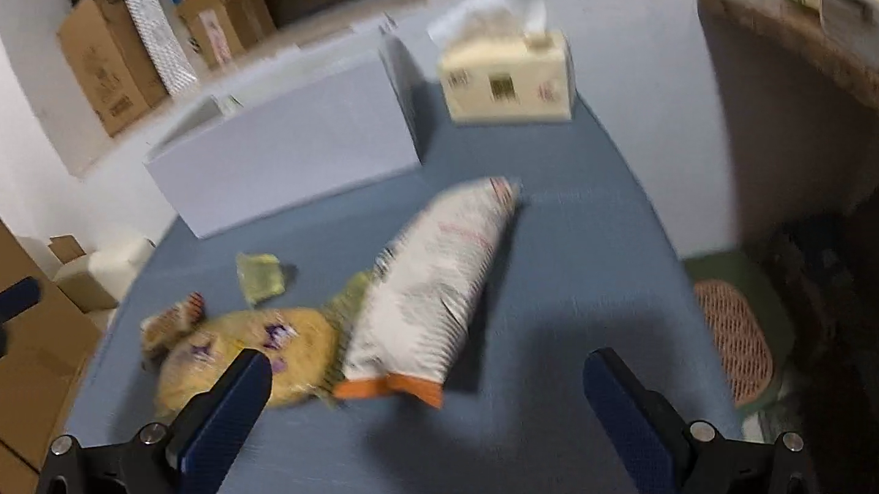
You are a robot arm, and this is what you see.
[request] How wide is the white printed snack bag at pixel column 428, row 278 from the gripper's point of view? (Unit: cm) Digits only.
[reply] 5.5
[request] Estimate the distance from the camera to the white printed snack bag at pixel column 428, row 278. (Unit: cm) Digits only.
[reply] 18.3
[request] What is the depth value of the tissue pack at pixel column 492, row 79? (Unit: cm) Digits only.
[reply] 34.7
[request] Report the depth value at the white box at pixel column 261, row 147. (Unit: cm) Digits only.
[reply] 33.0
